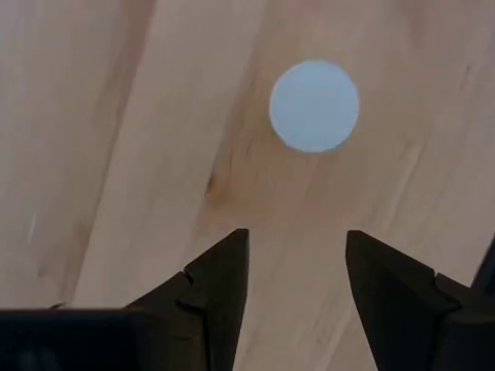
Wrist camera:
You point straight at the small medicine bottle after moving 2 mm right and 45 mm up.
